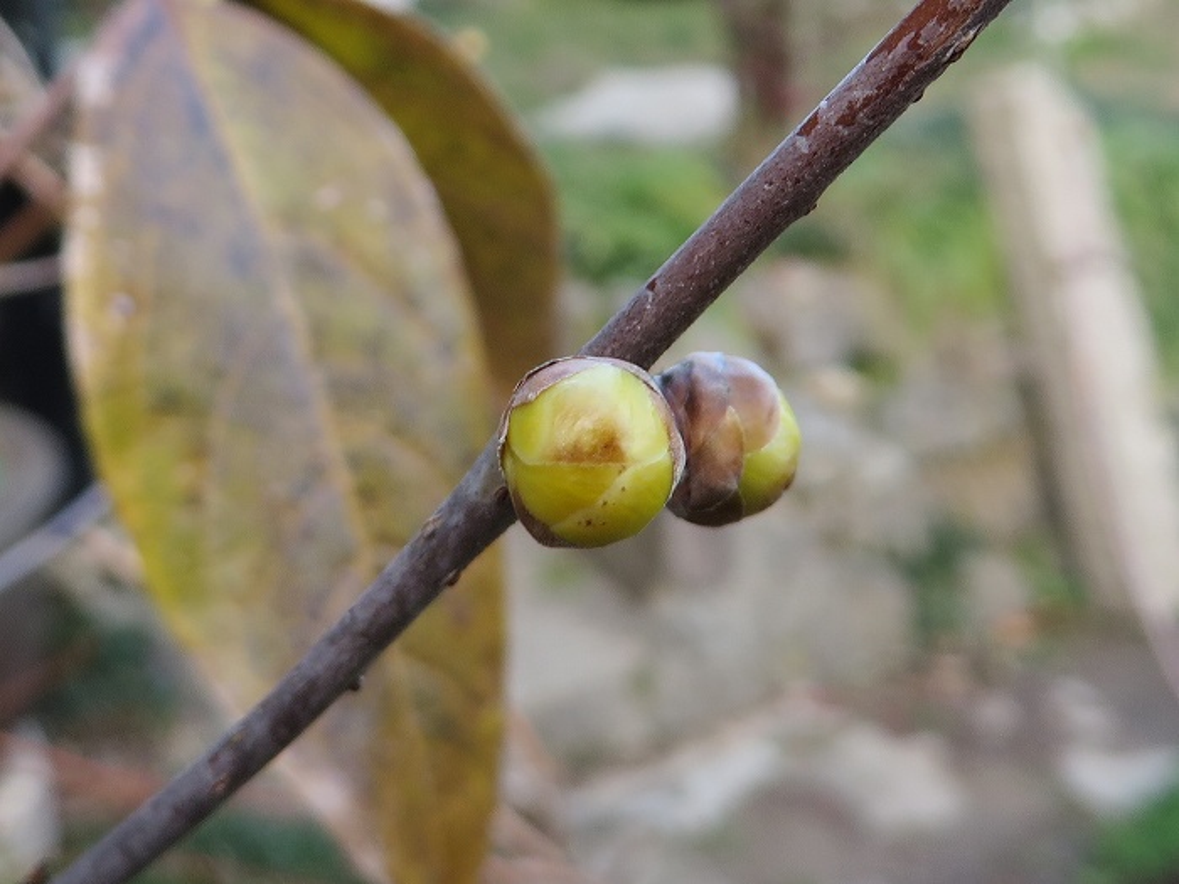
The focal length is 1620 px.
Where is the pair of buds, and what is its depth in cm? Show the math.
Pixel: (644, 445)
Opposite edges: (499, 458), (795, 431)
Span in pixels = √((795 - 499)² + (458 - 431)²) = 297 px
True span ≈ 1.1 cm
Distance from the camera = focal length · true span / span in pixels = 1620 · 1.1 / 297 = 6.0 cm
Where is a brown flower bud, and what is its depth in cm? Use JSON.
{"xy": [730, 438], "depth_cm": 6.0}
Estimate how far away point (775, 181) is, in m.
0.06
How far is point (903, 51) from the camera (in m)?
0.06
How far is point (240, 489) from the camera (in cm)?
6.7
